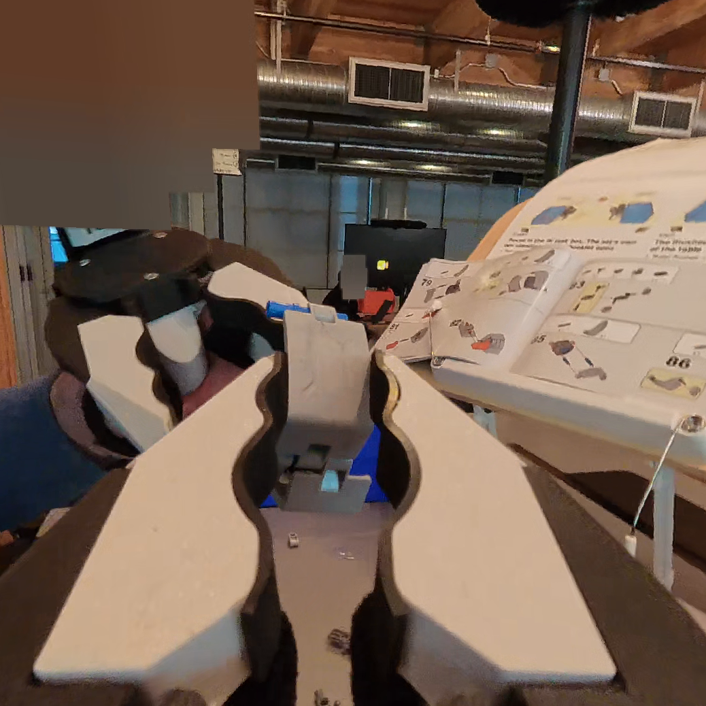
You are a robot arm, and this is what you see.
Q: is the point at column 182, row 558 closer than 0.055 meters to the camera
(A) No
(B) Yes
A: (A)
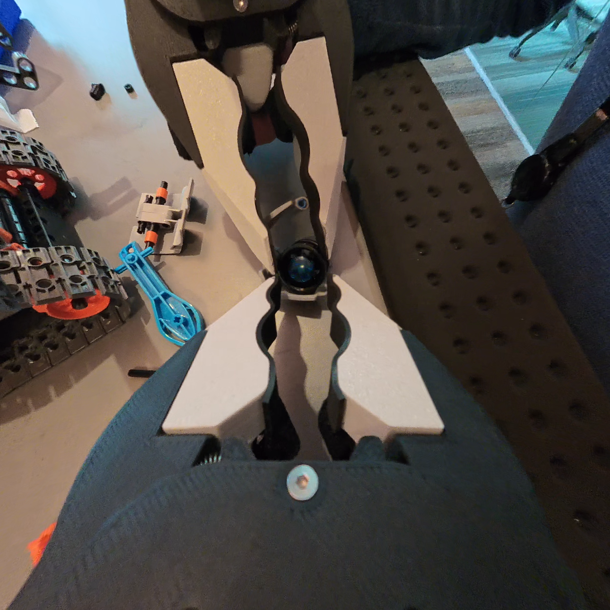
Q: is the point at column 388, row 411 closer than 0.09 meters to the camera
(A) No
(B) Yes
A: (B)
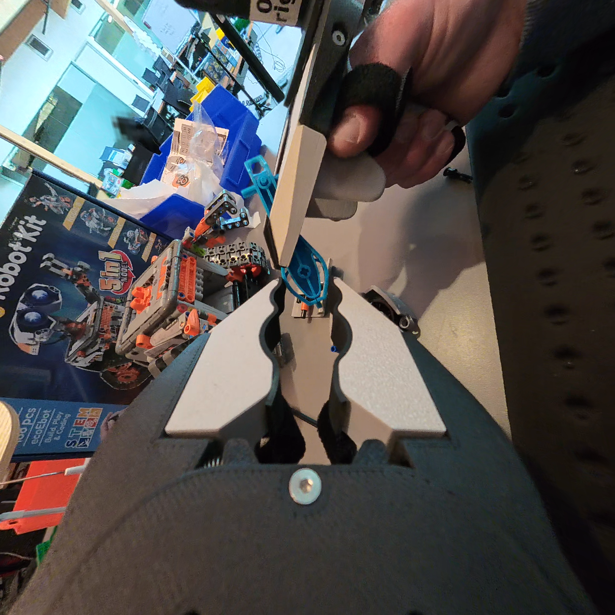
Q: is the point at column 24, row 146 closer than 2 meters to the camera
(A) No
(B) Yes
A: (A)
